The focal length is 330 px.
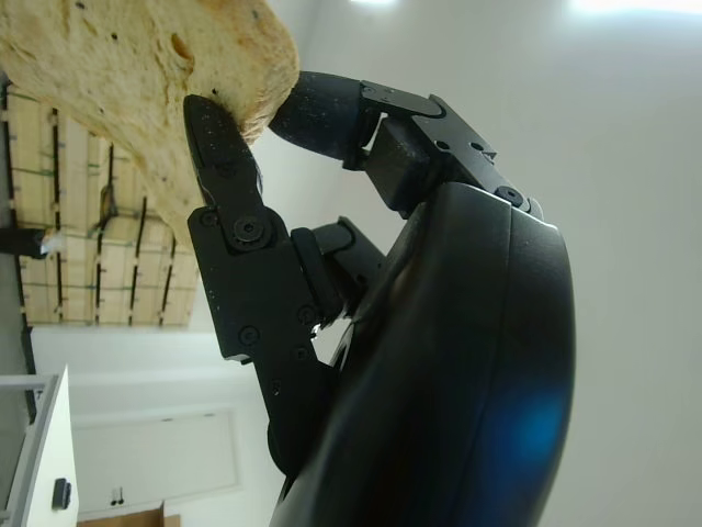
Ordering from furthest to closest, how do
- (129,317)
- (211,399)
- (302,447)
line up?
(211,399)
(129,317)
(302,447)

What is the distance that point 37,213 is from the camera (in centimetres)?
251.8

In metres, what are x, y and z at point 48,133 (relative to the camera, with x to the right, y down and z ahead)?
(-2.041, -0.875, 2.272)

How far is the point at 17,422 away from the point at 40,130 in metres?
2.777

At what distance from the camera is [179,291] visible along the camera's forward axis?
131.15 inches

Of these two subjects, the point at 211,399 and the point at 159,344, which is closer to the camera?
the point at 159,344

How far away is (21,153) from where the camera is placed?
227.2 cm

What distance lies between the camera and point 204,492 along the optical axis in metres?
3.216

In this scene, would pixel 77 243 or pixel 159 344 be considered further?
pixel 159 344

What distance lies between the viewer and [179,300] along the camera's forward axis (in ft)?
11.088

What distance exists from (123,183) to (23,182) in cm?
68.1

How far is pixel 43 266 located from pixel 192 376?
191.6 cm

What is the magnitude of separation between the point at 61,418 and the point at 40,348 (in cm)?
231.9

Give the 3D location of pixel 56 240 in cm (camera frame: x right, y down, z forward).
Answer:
(-228.7, -13.6, 263.6)

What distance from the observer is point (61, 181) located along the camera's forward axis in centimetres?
245.3

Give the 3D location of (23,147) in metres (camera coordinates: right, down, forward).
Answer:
(-2.221, -0.776, 2.261)

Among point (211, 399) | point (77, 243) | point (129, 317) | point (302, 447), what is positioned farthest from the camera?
point (211, 399)

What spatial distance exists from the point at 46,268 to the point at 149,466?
2131mm

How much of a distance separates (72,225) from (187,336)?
62.31 inches

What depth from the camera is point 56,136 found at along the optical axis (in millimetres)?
2307

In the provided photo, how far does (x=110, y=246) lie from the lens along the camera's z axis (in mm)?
2818

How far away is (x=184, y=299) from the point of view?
3399 mm

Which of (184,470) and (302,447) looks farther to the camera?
(184,470)
